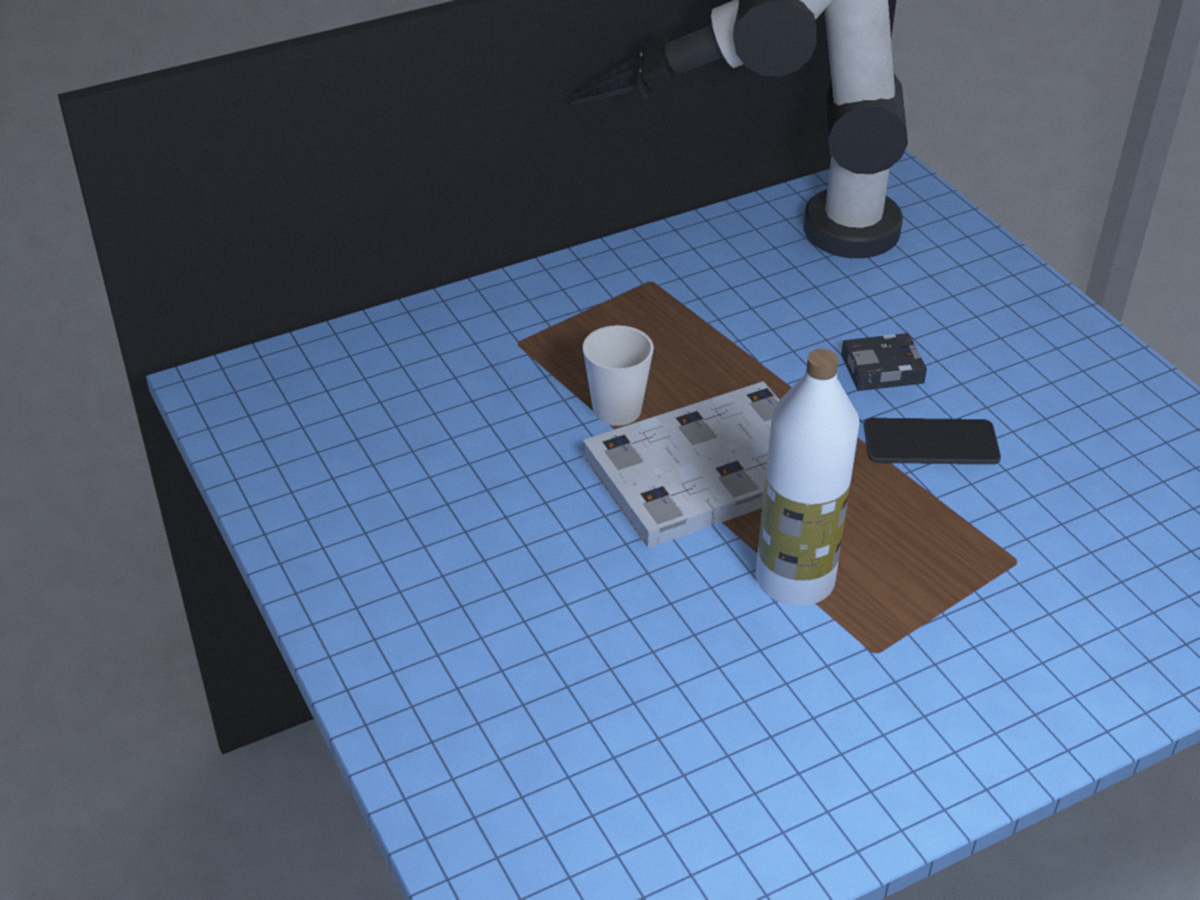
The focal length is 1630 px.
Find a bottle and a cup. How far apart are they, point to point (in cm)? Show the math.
Bottle: pixel (807, 485), depth ≈ 165.2 cm
Cup: pixel (617, 372), depth ≈ 191.6 cm
Difference across the image ≈ 22.8 cm
Depth difference = 191.6 - 165.2 = 26.4 cm
Straight-line distance = √(difference across the image² + depth difference²) = √(22.8² + 26.4²) = 34.9 cm
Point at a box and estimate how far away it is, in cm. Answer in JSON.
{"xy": [883, 362], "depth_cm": 204.0}
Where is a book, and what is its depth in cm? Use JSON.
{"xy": [688, 464], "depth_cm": 189.8}
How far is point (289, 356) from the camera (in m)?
2.08
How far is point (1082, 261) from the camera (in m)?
3.72
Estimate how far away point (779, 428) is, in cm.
163.3
